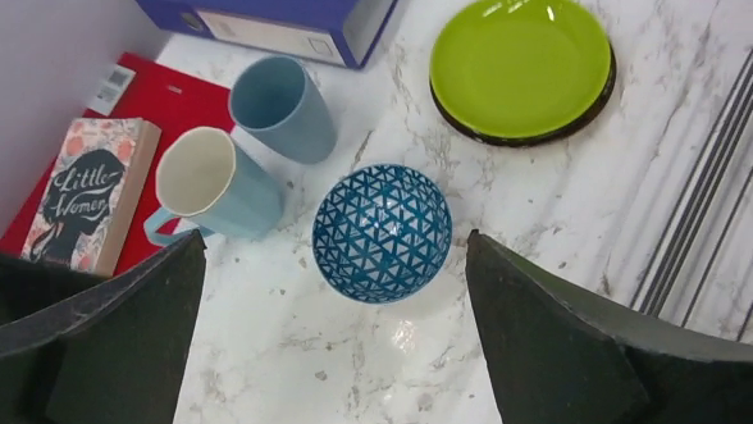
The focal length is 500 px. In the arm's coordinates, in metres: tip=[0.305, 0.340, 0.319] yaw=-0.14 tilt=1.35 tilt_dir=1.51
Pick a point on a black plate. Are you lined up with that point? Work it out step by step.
Black plate: pixel (525, 141)
Going straight down, the gripper lands at: (467, 361)
Gap right in the image ≈ 0.074 m
Gap up in the image ≈ 0.166 m
Image right, in the arm's axes = (cos(yaw), sin(yaw)) = (cos(-0.14), sin(-0.14)) = (0.990, -0.140)
Image up, in the arm's axes = (-sin(yaw), cos(yaw)) = (0.140, 0.990)
Move = gap right × image right + gap up × image up = 0.074 × (0.990, -0.140) + 0.166 × (0.140, 0.990) = (0.097, 0.154) m
New position = tip + move = (0.305, 0.340) + (0.097, 0.154) = (0.402, 0.494) m
Distance to move = √(0.097² + 0.154²) = 0.182 m
Lined up (within 0.02 m)? 0.182 ≥ 0.02, so no
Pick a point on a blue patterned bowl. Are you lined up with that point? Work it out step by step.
Blue patterned bowl: pixel (382, 232)
Going straight down, the gripper lands at: (467, 361)
Gap right in the image ≈ -0.061 m
Gap up in the image ≈ 0.114 m
Image right, in the arm's axes = (cos(yaw), sin(yaw)) = (cos(-0.14), sin(-0.14)) = (0.990, -0.140)
Image up, in the arm's axes = (-sin(yaw), cos(yaw)) = (0.140, 0.990)
Move = gap right × image right + gap up × image up = -0.061 × (0.990, -0.140) + 0.114 × (0.140, 0.990) = (-0.044, 0.121) m
New position = tip + move = (0.305, 0.340) + (-0.044, 0.121) = (0.261, 0.461) m
Distance to move = √((-0.044)² + 0.121²) = 0.129 m
Lined up (within 0.02 m)? 0.129 ≥ 0.02, so no
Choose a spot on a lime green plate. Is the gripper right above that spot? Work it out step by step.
Lime green plate: pixel (520, 62)
Going straight down, the gripper lands at: (467, 361)
Gap right in the image ≈ 0.083 m
Gap up in the image ≈ 0.249 m
Image right, in the arm's axes = (cos(yaw), sin(yaw)) = (cos(-0.14), sin(-0.14)) = (0.990, -0.140)
Image up, in the arm's axes = (-sin(yaw), cos(yaw)) = (0.140, 0.990)
Move = gap right × image right + gap up × image up = 0.083 × (0.990, -0.140) + 0.249 × (0.140, 0.990) = (0.117, 0.235) m
New position = tip + move = (0.305, 0.340) + (0.117, 0.235) = (0.422, 0.575) m
Distance to move = √(0.117² + 0.235²) = 0.263 m
Lined up (within 0.02 m)? 0.263 ≥ 0.02, so no
